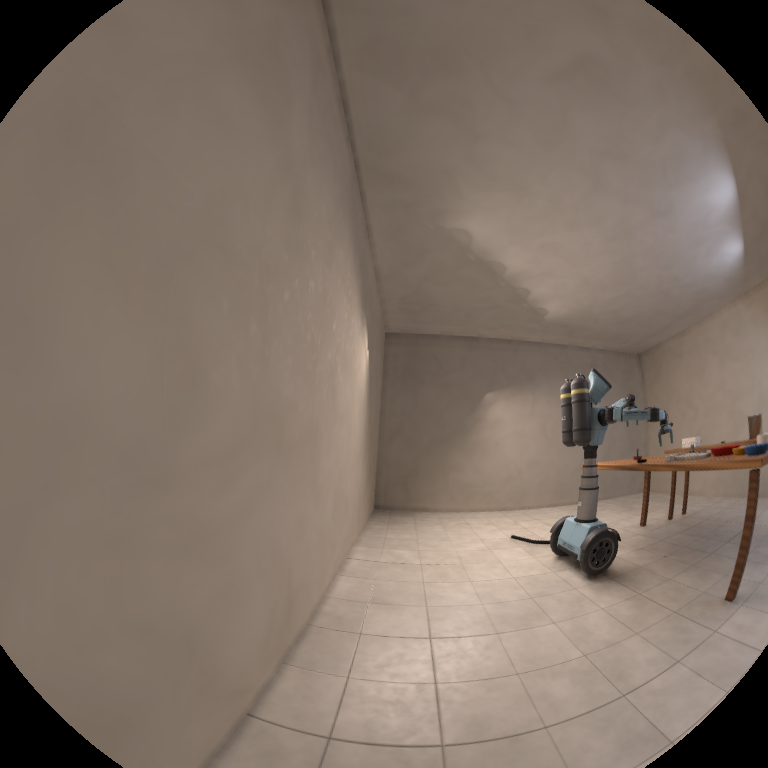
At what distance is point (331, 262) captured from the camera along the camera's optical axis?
1278 mm

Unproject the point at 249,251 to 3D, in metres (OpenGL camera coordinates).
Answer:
(-0.332, 0.327, -0.582)

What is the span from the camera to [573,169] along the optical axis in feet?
3.930

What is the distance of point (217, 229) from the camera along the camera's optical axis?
0.445 metres

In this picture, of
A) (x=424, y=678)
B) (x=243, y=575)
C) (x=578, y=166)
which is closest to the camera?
(x=243, y=575)

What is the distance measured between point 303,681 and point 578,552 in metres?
1.809

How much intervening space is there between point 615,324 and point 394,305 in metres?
3.358

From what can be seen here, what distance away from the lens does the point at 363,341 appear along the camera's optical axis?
2.371 metres

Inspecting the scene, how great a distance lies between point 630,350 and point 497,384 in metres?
3.045

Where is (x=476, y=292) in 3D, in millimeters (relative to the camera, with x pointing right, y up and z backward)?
(1078, 1066, -3019)

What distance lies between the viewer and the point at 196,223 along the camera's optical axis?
379 mm

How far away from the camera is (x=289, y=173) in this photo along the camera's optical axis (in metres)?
0.692

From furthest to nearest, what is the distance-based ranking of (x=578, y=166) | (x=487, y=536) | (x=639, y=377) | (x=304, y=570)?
(x=639, y=377), (x=487, y=536), (x=578, y=166), (x=304, y=570)

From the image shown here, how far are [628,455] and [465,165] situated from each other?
5192 millimetres

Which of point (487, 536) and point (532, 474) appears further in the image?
point (532, 474)

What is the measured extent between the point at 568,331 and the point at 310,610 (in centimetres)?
456.0

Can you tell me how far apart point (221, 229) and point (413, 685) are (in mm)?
1484

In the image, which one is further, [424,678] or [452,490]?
[452,490]

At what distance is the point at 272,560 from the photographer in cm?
72.6

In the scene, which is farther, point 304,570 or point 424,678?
point 304,570

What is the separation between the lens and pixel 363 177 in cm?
161.1

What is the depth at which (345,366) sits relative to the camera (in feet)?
5.705

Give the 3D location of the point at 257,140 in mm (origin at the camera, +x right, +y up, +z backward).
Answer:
(-328, 631, -475)
